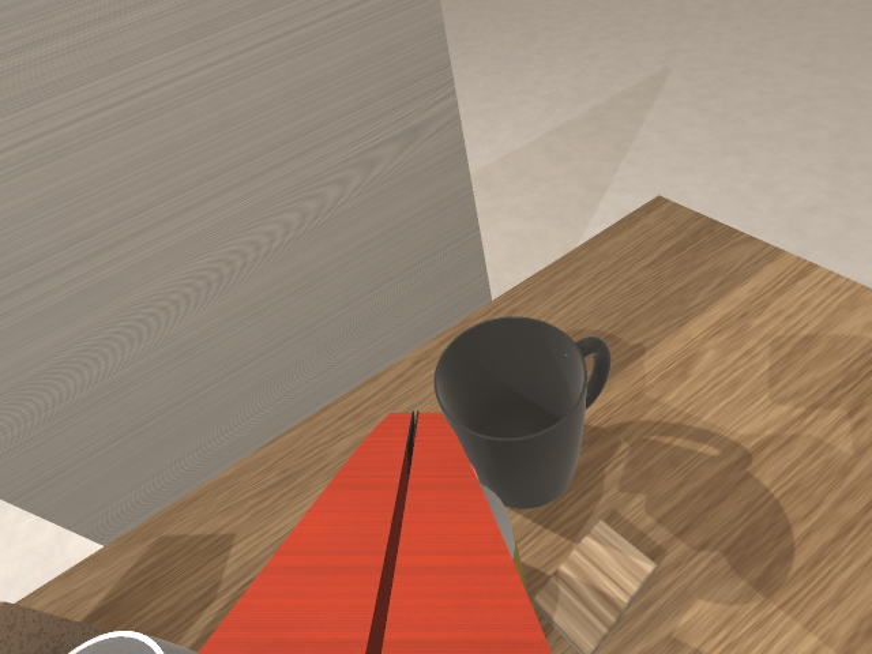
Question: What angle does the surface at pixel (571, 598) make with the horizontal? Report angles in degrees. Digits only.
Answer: 0

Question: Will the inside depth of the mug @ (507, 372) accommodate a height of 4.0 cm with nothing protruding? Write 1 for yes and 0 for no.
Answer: 1

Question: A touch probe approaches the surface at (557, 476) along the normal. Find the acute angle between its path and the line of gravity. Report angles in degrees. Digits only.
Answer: 86

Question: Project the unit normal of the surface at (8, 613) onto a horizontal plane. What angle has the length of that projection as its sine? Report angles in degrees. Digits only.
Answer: 90

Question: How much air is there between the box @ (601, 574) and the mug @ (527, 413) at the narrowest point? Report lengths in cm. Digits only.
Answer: 2.5

